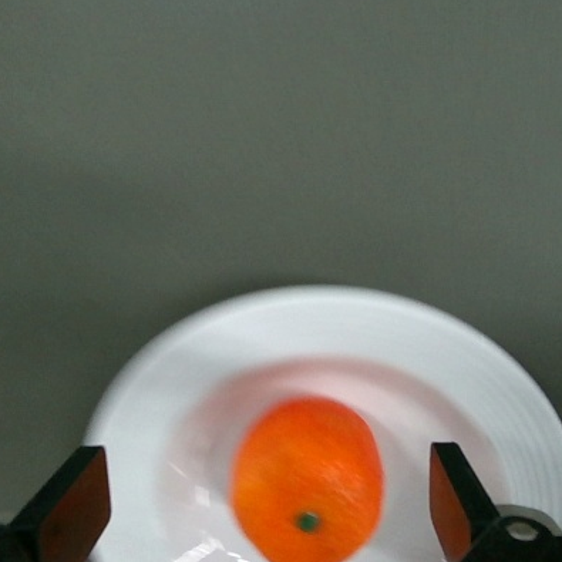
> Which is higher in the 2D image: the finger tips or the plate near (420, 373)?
the plate near (420, 373)
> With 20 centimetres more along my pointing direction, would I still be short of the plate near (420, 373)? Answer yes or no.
no
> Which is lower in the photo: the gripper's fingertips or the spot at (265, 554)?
the spot at (265, 554)
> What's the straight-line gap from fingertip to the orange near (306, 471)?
~4.6 centimetres
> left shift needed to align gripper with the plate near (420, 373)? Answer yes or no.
no
